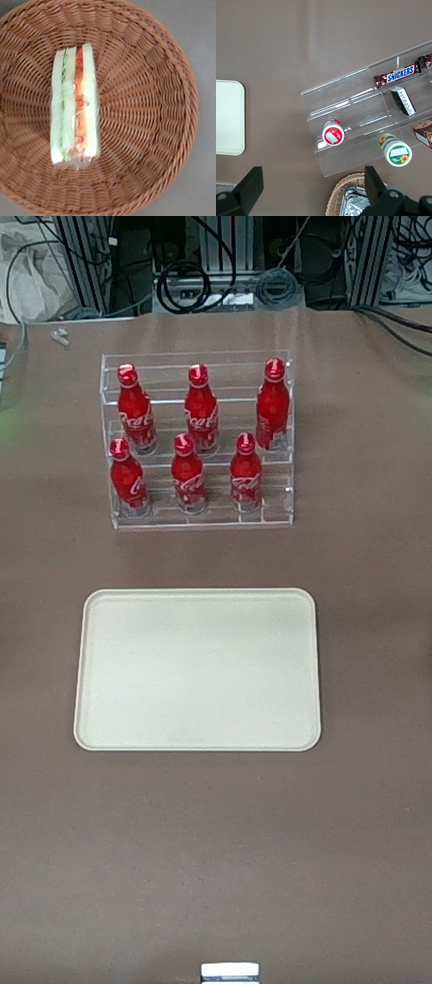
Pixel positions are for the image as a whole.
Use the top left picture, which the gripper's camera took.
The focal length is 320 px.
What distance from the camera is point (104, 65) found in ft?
1.376

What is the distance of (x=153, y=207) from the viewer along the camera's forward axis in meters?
0.465

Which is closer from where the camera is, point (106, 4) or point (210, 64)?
point (106, 4)

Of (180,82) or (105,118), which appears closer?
(180,82)

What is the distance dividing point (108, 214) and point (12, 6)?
0.991ft

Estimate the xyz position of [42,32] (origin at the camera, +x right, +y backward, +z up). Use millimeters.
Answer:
(-84, -403, 95)

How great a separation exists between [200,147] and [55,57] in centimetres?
23.5

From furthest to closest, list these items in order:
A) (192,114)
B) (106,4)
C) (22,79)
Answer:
(22,79) > (192,114) > (106,4)

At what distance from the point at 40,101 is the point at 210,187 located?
0.275 metres

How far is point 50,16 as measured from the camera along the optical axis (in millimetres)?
386

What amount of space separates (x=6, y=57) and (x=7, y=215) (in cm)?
24.1

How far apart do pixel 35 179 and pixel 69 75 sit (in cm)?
16.2

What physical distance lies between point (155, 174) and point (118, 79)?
138 mm

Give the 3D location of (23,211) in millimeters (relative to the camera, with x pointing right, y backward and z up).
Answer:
(-130, -466, -158)

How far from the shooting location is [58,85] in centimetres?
36.5

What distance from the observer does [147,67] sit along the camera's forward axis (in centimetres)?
42.3

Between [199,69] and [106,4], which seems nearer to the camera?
[106,4]

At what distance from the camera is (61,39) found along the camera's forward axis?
0.410 metres

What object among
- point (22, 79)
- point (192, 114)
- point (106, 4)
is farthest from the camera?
point (22, 79)

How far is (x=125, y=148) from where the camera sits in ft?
1.451

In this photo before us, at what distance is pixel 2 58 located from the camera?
0.399 metres

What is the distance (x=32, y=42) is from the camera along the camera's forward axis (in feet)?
1.336

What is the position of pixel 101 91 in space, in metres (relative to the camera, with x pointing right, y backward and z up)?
(-0.010, -0.424, 0.022)
